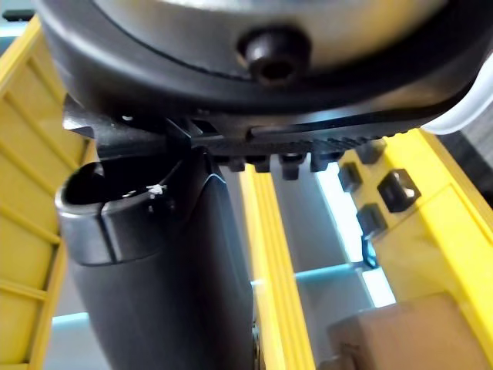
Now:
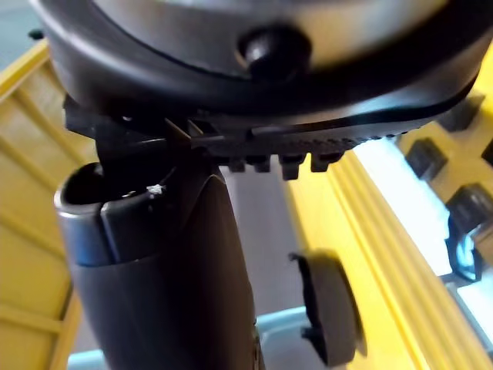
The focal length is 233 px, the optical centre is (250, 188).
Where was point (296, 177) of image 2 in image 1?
on the gripper
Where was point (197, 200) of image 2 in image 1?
on the gripper
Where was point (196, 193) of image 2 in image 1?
on the gripper
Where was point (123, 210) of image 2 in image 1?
on the gripper
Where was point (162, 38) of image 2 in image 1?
on the gripper
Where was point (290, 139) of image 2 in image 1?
on the gripper
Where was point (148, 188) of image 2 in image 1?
on the gripper
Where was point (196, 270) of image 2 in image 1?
on the gripper
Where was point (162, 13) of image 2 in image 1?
on the gripper
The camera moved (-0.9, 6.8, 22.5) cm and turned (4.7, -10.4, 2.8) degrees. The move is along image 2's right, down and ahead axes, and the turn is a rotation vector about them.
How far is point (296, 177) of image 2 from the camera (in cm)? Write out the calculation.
In image 1: it moves with the camera, so can't triangulate
Estimated depth ≈ 10.4 cm
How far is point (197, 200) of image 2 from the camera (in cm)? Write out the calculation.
In image 1: it moves with the camera, so can't triangulate
Estimated depth ≈ 7.5 cm
